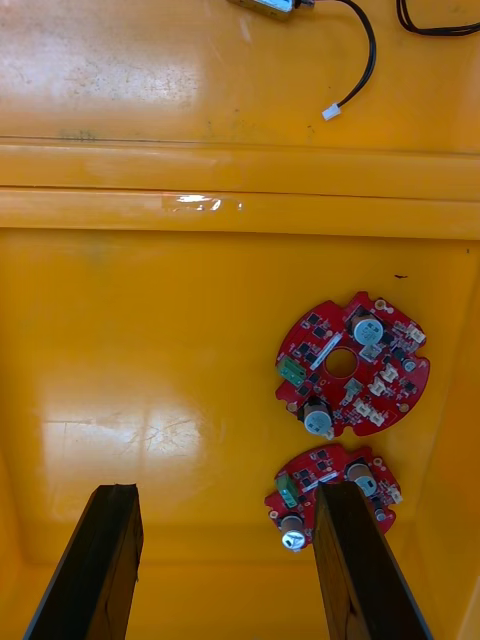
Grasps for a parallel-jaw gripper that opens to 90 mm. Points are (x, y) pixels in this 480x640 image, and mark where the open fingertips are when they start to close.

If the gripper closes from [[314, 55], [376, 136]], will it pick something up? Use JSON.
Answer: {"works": true}

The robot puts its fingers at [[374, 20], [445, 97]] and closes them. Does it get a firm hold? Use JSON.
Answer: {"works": false, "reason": "misses"}

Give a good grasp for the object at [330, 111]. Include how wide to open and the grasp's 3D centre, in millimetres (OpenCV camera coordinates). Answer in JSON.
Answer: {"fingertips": [[327, 69], [378, 105]], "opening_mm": 31, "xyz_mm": [61, -111, 194]}

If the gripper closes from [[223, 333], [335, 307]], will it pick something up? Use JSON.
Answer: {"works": false, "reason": "misses"}

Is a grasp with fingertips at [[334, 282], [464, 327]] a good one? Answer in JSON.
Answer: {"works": false, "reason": "slips"}

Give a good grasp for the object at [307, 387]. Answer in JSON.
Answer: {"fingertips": [[297, 427], [430, 388]]}

